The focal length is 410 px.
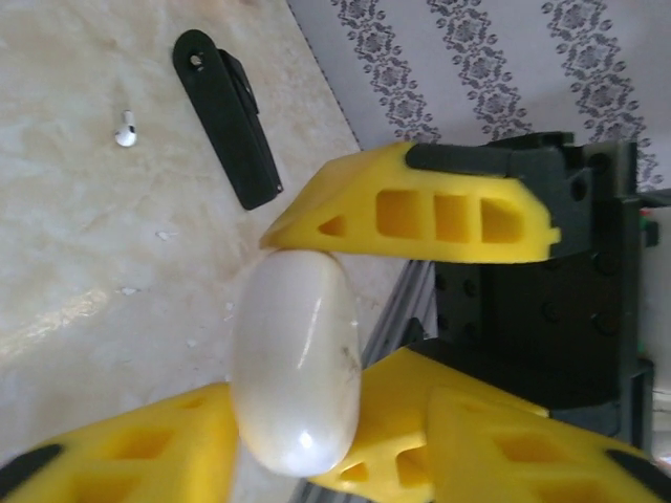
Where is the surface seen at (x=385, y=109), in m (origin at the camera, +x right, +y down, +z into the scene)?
(0.098, -0.252, 0.713)

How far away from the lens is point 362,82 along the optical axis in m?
0.71

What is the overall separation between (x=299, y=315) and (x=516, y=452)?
0.142 feet

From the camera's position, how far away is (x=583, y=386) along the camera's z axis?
0.11 metres

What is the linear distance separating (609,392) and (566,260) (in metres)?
0.04

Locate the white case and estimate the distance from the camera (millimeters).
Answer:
[296, 362], 73 millimeters

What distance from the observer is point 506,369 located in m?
0.13

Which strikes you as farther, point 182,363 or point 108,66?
point 108,66

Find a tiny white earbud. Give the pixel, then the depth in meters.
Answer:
(126, 128), 0.279 meters

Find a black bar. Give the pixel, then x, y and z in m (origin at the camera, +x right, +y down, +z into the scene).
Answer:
(226, 114), at (-0.088, -0.122, 0.356)

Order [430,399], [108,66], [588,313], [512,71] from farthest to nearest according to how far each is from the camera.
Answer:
[512,71], [108,66], [588,313], [430,399]

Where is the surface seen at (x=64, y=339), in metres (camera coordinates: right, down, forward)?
(-0.140, 0.045, 0.217)

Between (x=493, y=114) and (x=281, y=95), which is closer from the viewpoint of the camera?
(x=281, y=95)

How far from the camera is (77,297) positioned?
0.751ft

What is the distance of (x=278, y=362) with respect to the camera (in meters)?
0.07

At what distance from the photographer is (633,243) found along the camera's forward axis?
0.10 metres

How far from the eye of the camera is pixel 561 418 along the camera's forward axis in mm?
101

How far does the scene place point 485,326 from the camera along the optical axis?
0.14 metres

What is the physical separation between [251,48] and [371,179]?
1.518ft
